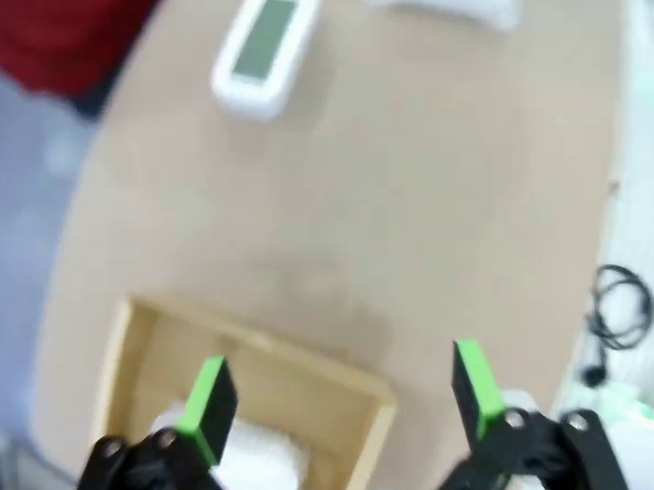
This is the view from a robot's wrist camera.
How far off is point (357,122) from whoever took this picture (mm)? 399 mm
How far off is point (497,275) from whoever took this picture (mm)? 387 mm
How far off is point (643,137) from whoever took this picture (mm)? 527 mm
